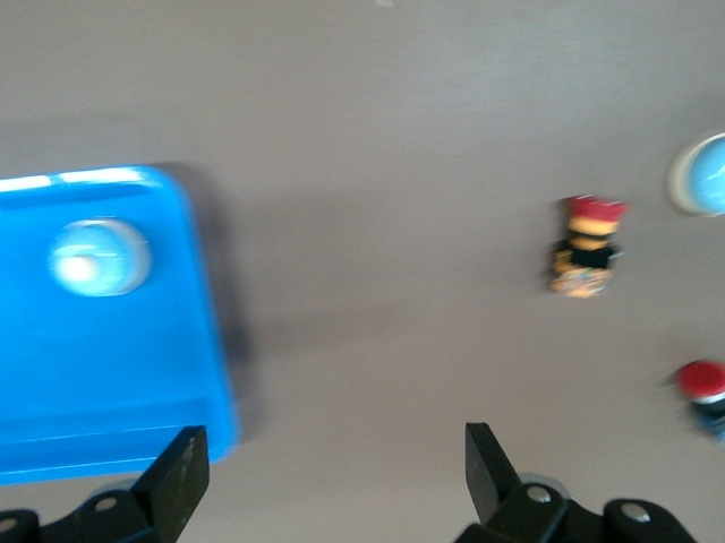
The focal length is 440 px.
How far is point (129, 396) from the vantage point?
1.313 ft

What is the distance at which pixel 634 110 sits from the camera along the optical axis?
337 millimetres

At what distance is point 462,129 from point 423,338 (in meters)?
0.179

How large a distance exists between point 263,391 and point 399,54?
30.8 cm

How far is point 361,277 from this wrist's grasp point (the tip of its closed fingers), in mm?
217

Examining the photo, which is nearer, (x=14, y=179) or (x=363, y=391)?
(x=14, y=179)

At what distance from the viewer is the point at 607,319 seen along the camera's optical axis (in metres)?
0.386

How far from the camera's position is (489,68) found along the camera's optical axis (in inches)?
12.92

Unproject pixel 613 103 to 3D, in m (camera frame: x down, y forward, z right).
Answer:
(-0.132, 0.336, 0.192)

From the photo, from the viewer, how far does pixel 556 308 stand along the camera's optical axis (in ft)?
1.252

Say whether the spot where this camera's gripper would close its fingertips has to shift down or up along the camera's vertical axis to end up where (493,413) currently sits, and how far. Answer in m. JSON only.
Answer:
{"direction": "down", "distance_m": 0.072}

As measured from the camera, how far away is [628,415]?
0.412 metres

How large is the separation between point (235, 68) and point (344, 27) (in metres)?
0.087

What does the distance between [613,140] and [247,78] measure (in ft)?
0.947

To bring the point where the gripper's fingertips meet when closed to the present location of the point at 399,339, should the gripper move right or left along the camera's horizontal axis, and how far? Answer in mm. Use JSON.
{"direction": "right", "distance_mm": 41}

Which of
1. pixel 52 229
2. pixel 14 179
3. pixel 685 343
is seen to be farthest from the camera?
pixel 685 343

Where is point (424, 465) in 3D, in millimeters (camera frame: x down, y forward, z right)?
(188, 426, 58)

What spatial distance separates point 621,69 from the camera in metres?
0.329

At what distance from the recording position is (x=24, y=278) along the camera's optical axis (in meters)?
0.369

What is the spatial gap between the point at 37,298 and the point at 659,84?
21.09 inches

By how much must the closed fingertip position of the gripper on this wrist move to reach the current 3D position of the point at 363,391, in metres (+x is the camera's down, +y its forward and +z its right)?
(0.050, 0.240, 0.009)

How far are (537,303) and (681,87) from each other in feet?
0.652

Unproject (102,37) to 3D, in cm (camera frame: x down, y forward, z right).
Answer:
(-17.5, 32.1, -19.4)

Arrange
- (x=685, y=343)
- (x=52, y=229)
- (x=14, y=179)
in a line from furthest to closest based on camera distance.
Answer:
(x=685, y=343), (x=52, y=229), (x=14, y=179)

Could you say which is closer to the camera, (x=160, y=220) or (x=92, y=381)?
(x=160, y=220)

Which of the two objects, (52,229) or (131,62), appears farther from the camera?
(52,229)

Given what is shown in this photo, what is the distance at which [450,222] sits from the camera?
0.360 meters
